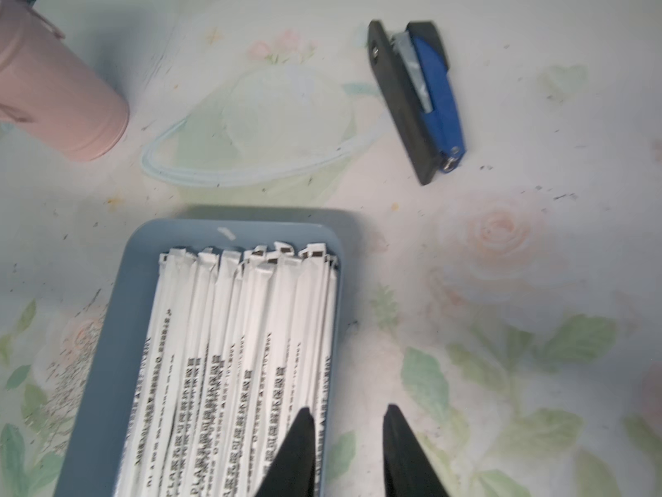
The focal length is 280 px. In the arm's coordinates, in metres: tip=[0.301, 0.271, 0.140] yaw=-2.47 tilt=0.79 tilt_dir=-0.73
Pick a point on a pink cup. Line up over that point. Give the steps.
Pink cup: at (16, 73)
Spot straight below the gripper: (369, 381)
Offset right in the picture ≈ -0.289 m
Offset up in the picture ≈ 0.229 m
Picture right, in the arm's axes = (cos(yaw), sin(yaw)) = (cos(-2.47), sin(-2.47)) = (-0.783, -0.622)
Picture up, in the arm's axes = (-sin(yaw), cos(yaw)) = (0.622, -0.783)
Move = offset right · picture right + offset up · picture up = -0.289 · (-0.783, -0.622) + 0.229 · (0.622, -0.783) = (0.369, 0.000) m
New position = tip + move = (0.301, 0.271) + (0.369, 0.000) = (0.670, 0.271) m
Length of the move = √(0.369² + 0.000²) = 0.369 m
Lined up already (within 0.02 m)? 0.369 ≥ 0.02, so no
